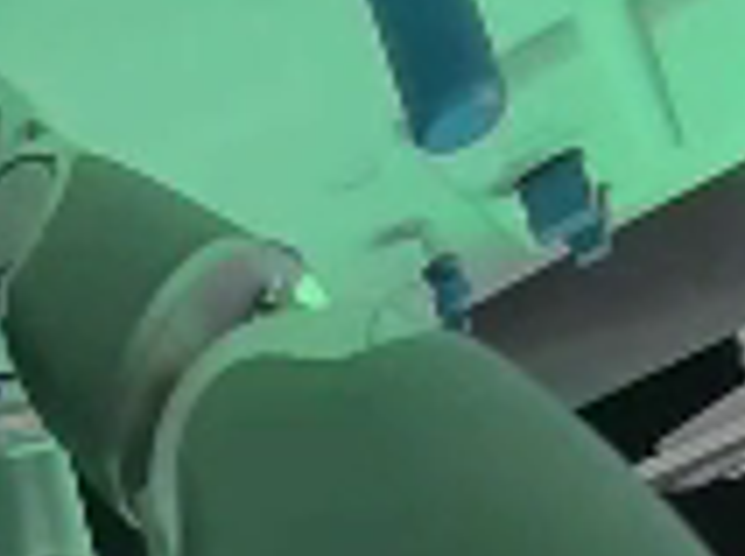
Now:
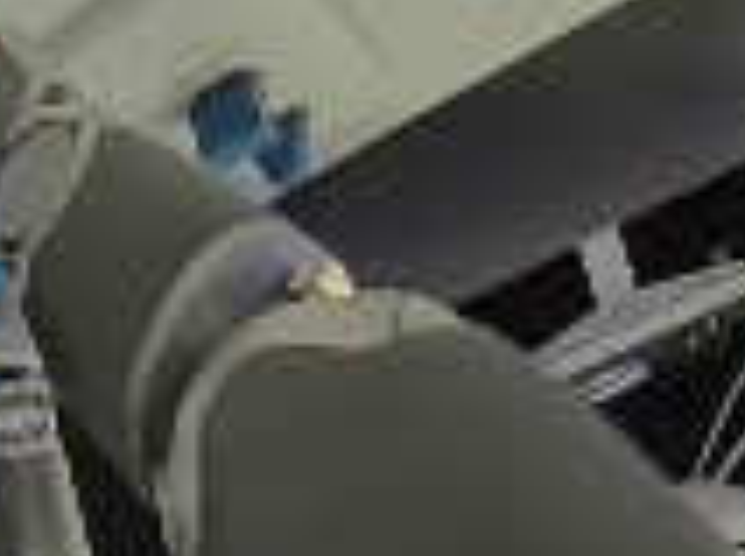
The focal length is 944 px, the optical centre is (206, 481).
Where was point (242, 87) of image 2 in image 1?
[574, 165]
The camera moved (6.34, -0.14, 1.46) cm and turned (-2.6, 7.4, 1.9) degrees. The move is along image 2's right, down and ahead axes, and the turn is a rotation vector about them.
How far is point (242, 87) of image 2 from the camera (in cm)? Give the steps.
In image 1: (574, 165)
Lens distortion: too large to triangulate
Depth ≈ 26.3 cm
